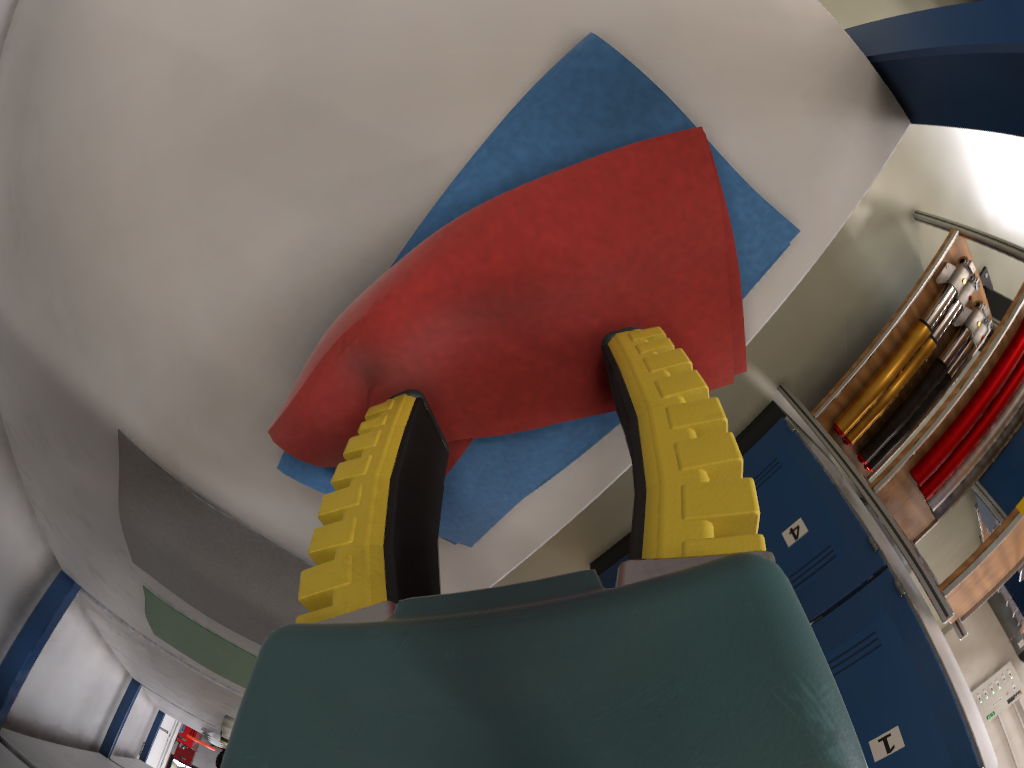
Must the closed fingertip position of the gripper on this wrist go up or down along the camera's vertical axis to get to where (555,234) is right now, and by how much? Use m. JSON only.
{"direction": "up", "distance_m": 0.048}

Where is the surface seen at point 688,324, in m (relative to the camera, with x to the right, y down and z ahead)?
(0.058, -0.020, 0.132)

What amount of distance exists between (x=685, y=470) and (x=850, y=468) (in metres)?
1.116

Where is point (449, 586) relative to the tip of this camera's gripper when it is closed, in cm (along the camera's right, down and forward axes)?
(-3.8, 10.6, 7.8)

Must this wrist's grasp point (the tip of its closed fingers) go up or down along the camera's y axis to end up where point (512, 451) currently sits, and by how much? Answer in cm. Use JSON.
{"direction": "down", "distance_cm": 1.9}

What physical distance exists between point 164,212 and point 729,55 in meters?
0.211

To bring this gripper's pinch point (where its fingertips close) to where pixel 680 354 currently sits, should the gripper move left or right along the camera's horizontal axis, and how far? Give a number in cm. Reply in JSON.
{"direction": "right", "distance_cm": 4.1}

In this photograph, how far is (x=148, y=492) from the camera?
0.666ft

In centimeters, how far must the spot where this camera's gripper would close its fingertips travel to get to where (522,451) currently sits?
3.1

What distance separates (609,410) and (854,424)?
125.4 cm

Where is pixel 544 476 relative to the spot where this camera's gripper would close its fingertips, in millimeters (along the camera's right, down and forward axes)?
(10, 31, 30)

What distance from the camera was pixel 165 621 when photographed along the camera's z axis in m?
0.325

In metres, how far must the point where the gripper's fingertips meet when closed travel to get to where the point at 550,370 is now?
0.015

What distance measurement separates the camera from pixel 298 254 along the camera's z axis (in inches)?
5.19

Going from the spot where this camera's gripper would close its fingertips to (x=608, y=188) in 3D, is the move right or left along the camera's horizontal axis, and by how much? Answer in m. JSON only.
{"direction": "right", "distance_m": 0.024}

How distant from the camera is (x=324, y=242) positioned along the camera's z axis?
0.130 metres

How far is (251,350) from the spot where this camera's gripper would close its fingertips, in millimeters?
111

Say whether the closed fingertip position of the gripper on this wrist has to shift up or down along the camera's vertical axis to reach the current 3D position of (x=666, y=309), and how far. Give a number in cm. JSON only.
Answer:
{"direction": "up", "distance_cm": 3.1}

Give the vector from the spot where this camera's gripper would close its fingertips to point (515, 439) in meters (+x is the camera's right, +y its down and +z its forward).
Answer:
(-0.001, 0.014, 0.021)

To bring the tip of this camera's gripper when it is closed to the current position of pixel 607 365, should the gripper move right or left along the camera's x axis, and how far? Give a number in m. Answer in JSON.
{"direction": "right", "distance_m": 0.026}
